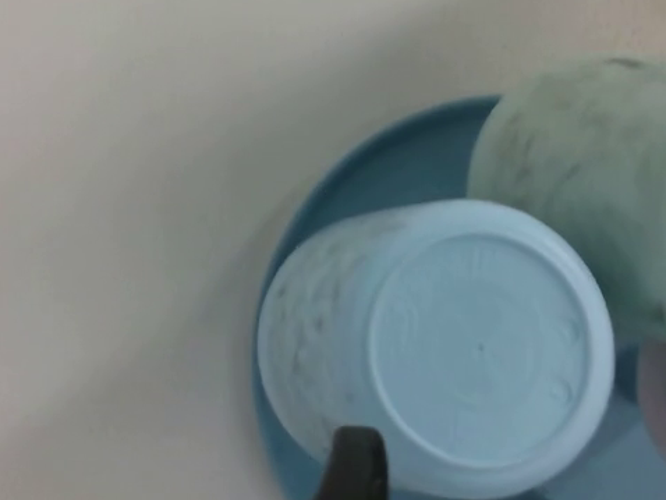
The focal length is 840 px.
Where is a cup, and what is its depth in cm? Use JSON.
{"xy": [446, 325], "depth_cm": 15.9}
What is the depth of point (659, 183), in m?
0.17
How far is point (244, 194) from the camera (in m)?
0.32
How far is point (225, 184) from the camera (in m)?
0.32
